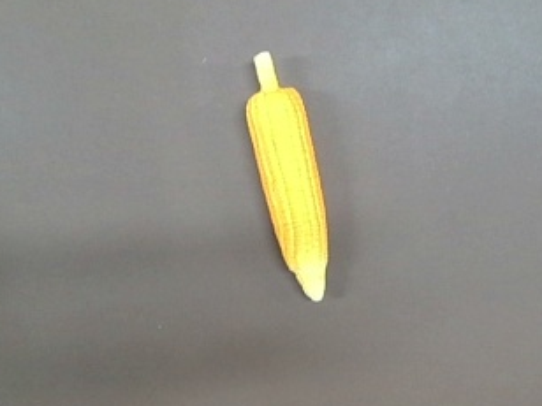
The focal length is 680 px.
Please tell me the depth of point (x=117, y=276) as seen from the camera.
About 62.3 cm.

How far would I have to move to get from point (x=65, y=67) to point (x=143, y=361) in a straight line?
About 26.5 cm.

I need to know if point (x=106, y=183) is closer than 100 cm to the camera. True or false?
True.

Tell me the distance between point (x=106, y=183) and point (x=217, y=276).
About 12.6 cm.

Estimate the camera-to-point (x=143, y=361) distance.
About 62.7 cm.

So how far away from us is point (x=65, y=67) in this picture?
About 60.8 cm.

